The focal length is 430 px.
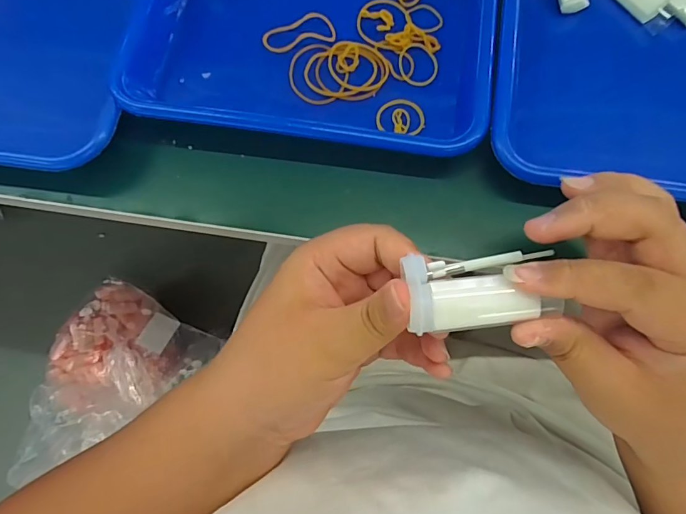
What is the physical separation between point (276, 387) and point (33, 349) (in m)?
1.370

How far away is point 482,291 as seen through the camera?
18.8 cm

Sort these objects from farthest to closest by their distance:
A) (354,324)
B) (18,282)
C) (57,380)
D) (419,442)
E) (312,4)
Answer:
1. (18,282)
2. (57,380)
3. (312,4)
4. (419,442)
5. (354,324)

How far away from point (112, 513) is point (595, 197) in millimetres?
285

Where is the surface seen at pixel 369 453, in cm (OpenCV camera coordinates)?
(1.8, 11.7, 27.2)

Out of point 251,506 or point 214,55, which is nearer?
point 251,506

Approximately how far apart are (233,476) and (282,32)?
28.6 cm

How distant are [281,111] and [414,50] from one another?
0.107m

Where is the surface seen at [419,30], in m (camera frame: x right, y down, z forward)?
(0.057, -0.166, 0.300)

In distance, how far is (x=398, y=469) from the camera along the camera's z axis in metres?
0.253

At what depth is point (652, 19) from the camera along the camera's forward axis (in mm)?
285

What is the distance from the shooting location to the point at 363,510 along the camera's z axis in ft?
0.740

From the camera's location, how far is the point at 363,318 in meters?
0.202

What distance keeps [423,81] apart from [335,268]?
0.529 feet

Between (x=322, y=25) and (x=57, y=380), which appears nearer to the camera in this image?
(x=322, y=25)

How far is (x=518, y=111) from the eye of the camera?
0.282 metres

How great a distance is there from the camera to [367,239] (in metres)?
0.223

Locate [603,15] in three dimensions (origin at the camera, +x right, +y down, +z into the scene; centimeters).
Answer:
(19.8, -18.4, 29.7)

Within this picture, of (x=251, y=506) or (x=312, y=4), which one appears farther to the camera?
(x=312, y=4)

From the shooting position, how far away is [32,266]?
1.243 metres

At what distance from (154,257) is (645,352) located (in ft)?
4.413

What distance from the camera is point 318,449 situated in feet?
0.913

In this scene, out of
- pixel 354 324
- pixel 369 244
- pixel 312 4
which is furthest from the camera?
pixel 312 4
